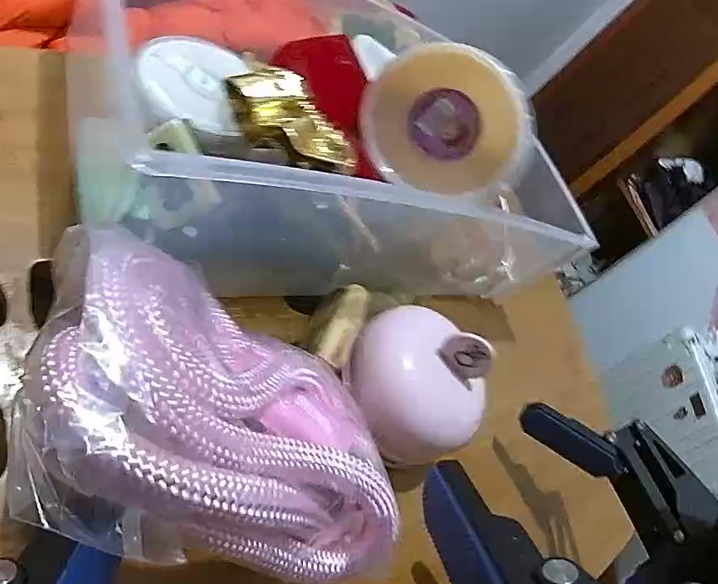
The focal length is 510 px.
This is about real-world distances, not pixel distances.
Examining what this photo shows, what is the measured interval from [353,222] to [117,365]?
0.302 feet

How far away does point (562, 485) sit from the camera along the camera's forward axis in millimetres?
281

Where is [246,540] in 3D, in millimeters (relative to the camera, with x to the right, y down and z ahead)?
(-24, 56, 103)

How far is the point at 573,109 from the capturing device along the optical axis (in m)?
2.15

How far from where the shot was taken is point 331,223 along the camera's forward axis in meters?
0.16

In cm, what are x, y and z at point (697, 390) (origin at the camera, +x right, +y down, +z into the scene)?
(70.1, 17.7, 86.1)

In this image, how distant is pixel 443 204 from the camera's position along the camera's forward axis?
0.17 m

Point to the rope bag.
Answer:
[199,417]

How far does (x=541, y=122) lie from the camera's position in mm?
2310

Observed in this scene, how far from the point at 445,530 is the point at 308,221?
96 mm

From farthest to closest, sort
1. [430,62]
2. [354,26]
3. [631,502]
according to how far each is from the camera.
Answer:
1. [354,26]
2. [631,502]
3. [430,62]

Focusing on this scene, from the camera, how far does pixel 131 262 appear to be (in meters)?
0.11

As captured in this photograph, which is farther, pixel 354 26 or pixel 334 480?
pixel 354 26

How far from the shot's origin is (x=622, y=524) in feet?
1.05

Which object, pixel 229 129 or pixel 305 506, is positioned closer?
pixel 305 506

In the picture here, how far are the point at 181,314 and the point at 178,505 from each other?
0.148ft

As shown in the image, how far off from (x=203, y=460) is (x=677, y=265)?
4.900 ft

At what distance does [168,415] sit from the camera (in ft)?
0.31
